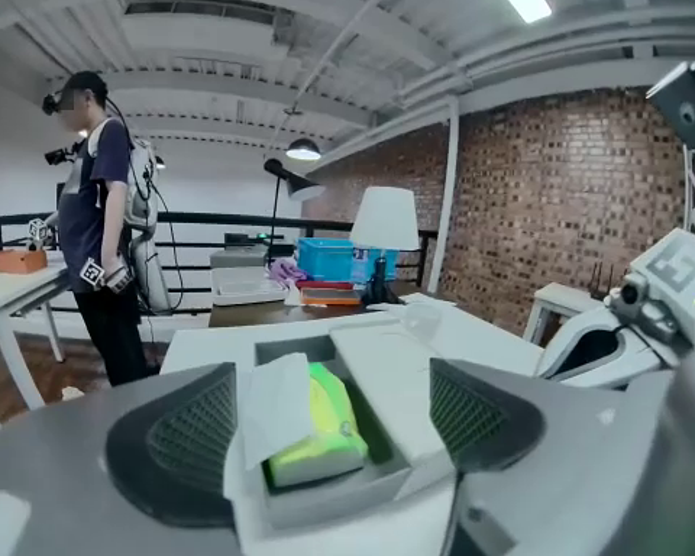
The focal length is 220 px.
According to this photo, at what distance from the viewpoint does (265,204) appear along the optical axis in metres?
5.408

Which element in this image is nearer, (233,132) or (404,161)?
(404,161)

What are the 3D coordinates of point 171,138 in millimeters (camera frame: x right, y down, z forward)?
(-4310, -3364, 3753)

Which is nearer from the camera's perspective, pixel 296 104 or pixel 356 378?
pixel 356 378

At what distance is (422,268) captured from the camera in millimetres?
2541

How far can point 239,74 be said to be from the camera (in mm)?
2175

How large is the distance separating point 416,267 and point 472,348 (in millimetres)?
2211

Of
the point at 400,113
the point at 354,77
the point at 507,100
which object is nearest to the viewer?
the point at 507,100

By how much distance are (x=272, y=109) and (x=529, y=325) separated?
15.843 ft

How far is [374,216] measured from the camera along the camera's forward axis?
23.72 inches

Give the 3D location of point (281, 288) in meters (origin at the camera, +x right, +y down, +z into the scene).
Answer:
(-0.206, 0.036, 0.667)

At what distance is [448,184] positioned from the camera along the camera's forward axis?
2183mm

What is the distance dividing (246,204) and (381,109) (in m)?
3.972

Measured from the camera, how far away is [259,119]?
375.6cm

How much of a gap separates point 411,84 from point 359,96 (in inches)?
49.53

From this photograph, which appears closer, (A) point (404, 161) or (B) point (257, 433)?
(B) point (257, 433)

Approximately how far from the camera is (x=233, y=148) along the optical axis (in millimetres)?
4613

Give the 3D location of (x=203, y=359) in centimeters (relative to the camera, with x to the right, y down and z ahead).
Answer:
(-24.7, 14.8, 32.9)

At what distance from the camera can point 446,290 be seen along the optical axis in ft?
7.997

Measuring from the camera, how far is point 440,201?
245.9cm

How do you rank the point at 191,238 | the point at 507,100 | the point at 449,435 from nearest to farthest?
the point at 449,435 → the point at 507,100 → the point at 191,238

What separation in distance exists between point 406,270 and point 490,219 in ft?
3.901

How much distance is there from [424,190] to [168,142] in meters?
5.910
